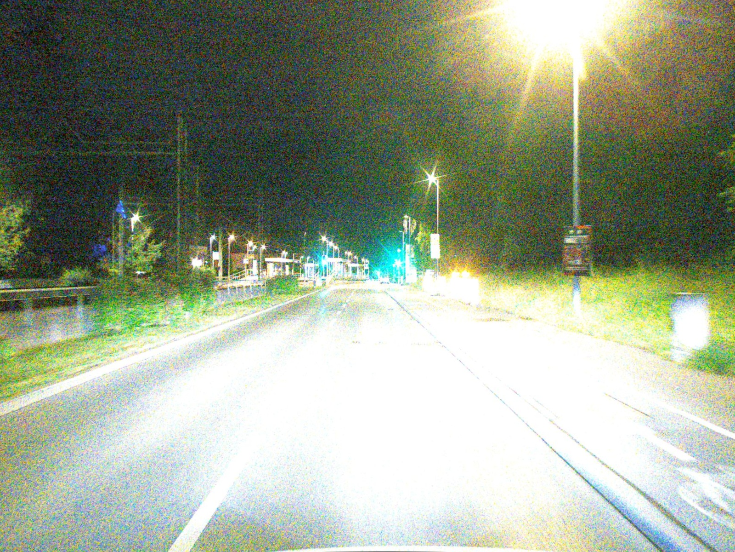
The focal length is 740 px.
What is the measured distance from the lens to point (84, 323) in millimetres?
15120

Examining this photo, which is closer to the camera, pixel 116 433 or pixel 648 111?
pixel 116 433

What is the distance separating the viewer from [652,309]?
17.6 m

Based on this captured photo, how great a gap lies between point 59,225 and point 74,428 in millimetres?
45344

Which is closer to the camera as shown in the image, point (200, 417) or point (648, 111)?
point (200, 417)

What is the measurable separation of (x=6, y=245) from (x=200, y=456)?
4213cm

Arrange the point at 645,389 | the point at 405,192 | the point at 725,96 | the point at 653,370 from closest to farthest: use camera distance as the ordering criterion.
the point at 645,389 < the point at 653,370 < the point at 725,96 < the point at 405,192

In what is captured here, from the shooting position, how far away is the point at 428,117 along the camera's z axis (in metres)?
70.4

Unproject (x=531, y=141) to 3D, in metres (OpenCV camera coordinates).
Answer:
(9.95, -7.78, 44.89)

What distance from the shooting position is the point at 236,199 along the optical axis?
43014 mm

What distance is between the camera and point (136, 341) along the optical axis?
14.3m

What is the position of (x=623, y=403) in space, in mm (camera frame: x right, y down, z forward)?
(2892, 1368, 8343)

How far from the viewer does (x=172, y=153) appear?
24.8 m

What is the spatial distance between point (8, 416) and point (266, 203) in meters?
36.2

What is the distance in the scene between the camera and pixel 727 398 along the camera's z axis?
8433mm

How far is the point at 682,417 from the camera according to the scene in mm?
7419

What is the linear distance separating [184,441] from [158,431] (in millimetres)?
550

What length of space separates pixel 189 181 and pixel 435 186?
44295 mm

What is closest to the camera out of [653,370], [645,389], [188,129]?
[645,389]

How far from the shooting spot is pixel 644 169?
33.3 metres

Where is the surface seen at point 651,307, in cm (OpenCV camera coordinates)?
(686, 71, 1777)

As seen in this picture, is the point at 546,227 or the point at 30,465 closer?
the point at 30,465

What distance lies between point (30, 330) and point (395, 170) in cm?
5907
